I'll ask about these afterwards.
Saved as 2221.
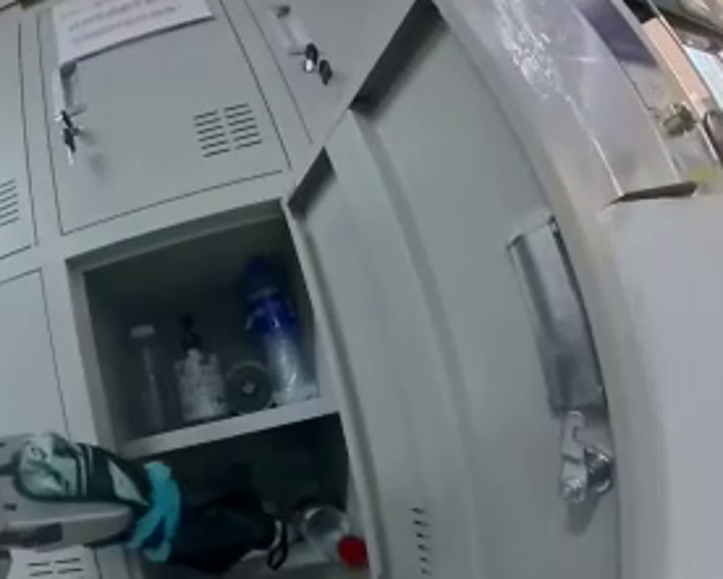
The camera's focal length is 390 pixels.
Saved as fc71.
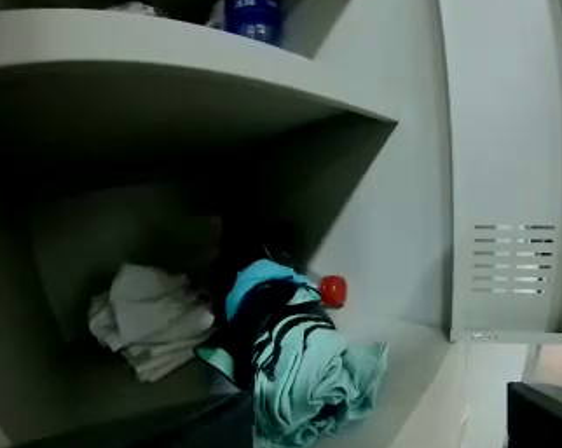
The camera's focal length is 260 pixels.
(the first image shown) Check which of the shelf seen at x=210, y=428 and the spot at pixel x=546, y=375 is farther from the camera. the shelf seen at x=210, y=428
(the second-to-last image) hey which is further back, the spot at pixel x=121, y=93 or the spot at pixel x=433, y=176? the spot at pixel x=121, y=93
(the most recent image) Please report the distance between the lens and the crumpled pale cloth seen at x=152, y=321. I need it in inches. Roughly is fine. 10 inches
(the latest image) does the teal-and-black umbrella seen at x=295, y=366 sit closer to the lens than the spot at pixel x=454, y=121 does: yep
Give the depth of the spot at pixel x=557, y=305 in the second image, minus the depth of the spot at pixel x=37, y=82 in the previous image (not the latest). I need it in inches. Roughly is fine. -11 inches
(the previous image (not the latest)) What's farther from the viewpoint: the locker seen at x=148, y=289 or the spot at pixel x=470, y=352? the locker seen at x=148, y=289
